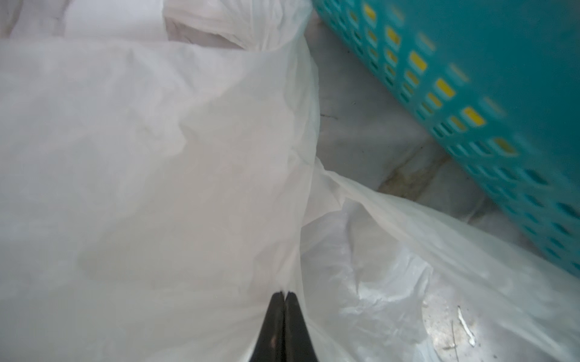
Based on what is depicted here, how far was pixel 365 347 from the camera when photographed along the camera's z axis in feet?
0.369

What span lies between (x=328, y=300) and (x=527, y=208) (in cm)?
9.5

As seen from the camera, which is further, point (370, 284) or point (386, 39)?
point (370, 284)

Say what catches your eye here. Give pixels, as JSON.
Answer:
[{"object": "bag", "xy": [157, 156]}, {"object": "basket", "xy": [486, 78]}]

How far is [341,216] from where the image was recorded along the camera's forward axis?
0.120 m

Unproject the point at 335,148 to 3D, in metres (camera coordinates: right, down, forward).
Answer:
(0.030, -0.024, 0.124)

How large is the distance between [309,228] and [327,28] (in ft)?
0.373

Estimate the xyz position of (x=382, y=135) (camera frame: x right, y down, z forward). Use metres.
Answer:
(0.055, -0.030, 0.117)

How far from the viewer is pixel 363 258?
0.117m

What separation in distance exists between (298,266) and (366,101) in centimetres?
10.0

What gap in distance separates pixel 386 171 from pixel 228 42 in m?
0.125

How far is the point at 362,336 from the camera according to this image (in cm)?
11.3

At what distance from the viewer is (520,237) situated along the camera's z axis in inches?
3.96

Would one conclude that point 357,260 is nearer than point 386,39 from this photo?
No

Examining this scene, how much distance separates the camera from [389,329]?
0.111 m

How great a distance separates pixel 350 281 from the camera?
0.117 m

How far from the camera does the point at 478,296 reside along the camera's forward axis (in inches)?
3.99
